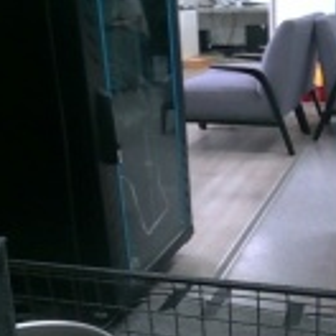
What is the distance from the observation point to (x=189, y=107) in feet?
11.012

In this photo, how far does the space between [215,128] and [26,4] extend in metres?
2.761

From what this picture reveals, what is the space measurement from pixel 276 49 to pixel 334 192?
105.6cm

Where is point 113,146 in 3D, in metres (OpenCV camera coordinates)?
(-0.133, -0.052, 1.441)

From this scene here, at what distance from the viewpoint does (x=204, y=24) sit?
517.0 centimetres

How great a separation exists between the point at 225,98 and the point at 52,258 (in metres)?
2.021

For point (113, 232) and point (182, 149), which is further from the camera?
point (182, 149)

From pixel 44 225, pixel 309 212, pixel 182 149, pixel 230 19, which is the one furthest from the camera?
pixel 230 19

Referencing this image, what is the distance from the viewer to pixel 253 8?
492.9 cm

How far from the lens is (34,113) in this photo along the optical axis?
134.6 centimetres

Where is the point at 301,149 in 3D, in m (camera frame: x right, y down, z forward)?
(0.828, -0.117, 3.363)

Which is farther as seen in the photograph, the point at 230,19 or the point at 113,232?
the point at 230,19

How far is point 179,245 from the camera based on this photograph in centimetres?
199.8

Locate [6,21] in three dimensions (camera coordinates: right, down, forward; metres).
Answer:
(-0.349, -0.318, 1.304)

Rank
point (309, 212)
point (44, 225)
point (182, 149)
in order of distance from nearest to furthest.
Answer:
point (44, 225)
point (182, 149)
point (309, 212)

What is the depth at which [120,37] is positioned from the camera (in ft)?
5.013

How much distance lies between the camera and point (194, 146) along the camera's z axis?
3.561 meters

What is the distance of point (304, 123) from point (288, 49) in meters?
0.527

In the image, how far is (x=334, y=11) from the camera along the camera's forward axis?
468.7cm

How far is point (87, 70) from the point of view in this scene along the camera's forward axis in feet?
4.458

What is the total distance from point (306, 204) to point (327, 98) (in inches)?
49.52

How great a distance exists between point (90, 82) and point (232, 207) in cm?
128.5
